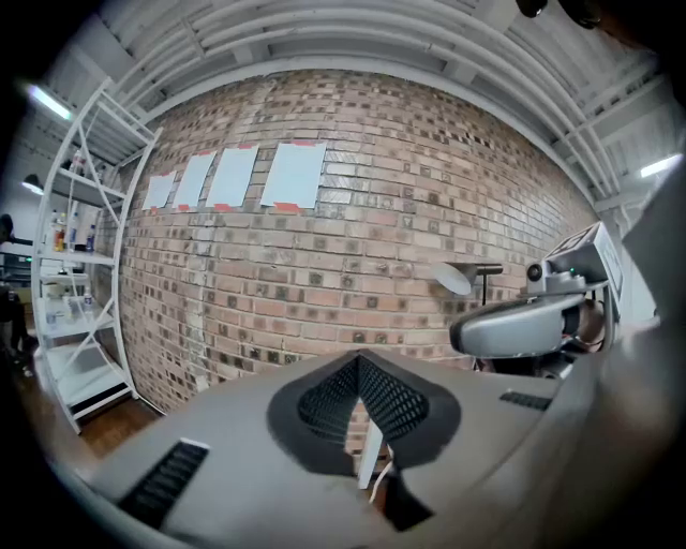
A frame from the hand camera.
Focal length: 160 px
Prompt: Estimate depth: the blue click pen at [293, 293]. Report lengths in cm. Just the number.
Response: not in this picture

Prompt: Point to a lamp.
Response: [458, 280]

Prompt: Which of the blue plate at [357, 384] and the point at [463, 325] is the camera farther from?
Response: blue plate not visible

